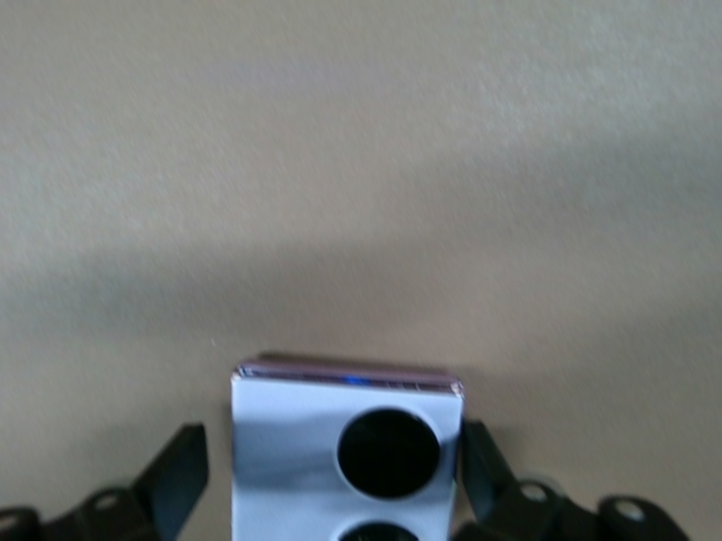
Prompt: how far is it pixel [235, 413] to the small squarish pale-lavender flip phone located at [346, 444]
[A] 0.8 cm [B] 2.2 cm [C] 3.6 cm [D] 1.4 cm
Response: [C]

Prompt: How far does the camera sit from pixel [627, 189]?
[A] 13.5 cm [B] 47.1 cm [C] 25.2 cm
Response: [A]

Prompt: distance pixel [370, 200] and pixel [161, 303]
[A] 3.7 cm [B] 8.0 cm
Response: [B]

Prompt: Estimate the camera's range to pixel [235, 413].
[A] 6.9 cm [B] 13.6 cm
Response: [B]

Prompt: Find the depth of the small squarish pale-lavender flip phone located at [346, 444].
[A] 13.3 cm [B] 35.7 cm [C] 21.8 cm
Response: [A]

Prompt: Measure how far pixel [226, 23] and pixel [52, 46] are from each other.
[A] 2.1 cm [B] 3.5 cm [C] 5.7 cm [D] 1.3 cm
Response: [C]

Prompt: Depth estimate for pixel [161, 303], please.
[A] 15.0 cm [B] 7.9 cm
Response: [A]

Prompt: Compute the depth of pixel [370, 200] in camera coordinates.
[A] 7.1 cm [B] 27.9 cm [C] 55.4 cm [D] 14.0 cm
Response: [D]

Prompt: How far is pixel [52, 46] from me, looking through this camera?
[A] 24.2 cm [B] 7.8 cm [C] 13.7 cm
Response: [C]

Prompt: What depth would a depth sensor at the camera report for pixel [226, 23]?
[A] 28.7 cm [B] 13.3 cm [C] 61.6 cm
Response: [B]

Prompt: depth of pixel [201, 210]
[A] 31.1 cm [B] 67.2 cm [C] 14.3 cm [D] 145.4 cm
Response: [C]

